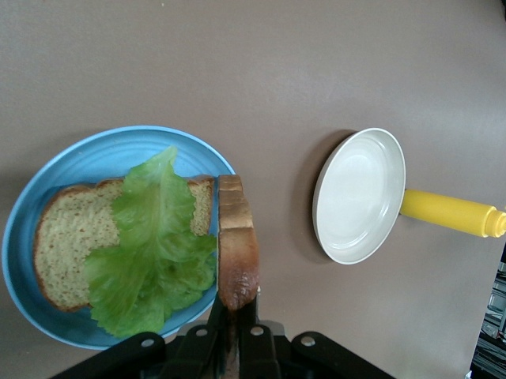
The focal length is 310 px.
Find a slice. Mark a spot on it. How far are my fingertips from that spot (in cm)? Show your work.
Where the fingertips would meet: at (236, 308), depth ≈ 16.4 cm
Slice: at (236, 253), depth ≈ 14.1 cm
Ahead = object depth - fingertip depth = 14.1 - 16.4 = -2.3 cm
Right of the fingertips ≈ 0.2 cm
Down from the fingertips ≈ -3.4 cm
Straight-line distance = √(ahead² + right² + down²) = √((-2.3)² + 0.2² + (-3.4)²) = 4.1 cm
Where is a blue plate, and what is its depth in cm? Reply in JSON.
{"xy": [95, 154], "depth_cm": 23.8}
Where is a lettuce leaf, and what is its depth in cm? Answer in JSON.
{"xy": [154, 253], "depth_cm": 26.3}
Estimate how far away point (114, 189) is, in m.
0.251
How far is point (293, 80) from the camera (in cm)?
34.8
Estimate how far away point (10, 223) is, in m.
0.209
